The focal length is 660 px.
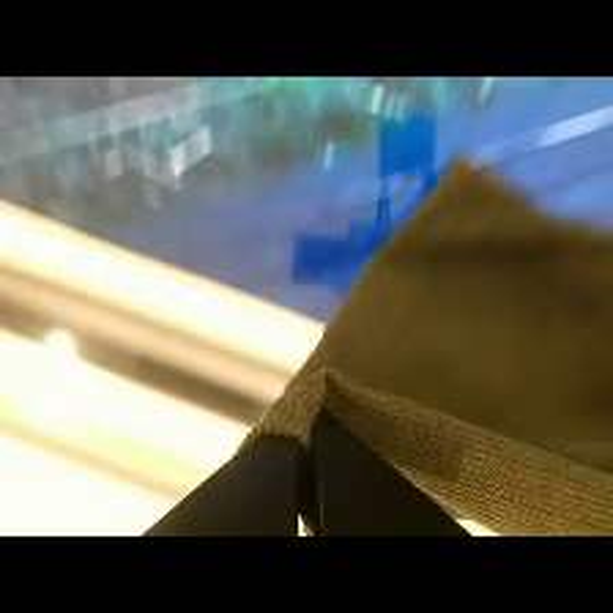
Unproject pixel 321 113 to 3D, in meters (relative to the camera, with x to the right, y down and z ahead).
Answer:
(0.014, -0.082, 0.266)

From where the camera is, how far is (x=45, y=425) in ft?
1.117

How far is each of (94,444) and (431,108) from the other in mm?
228

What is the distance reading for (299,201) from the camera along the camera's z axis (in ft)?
0.911

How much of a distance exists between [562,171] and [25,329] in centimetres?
25.5

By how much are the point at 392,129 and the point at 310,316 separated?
86 millimetres

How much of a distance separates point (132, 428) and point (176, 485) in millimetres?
37

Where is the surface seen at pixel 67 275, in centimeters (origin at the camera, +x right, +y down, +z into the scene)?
(-10.4, -2.0, 31.3)

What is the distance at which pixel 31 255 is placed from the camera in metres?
0.314

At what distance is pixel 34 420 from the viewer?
1.119 ft

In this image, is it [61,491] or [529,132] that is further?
[61,491]

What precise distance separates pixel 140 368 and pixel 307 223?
0.360 ft

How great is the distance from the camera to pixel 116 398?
326mm

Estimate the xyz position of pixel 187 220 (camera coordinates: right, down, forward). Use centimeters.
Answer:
(-4.4, -4.3, 29.2)

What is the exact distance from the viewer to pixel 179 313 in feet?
1.002

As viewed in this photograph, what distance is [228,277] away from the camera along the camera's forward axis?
295mm

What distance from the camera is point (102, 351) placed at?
0.321m

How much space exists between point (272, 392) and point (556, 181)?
0.494 feet

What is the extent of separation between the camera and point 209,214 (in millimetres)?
289
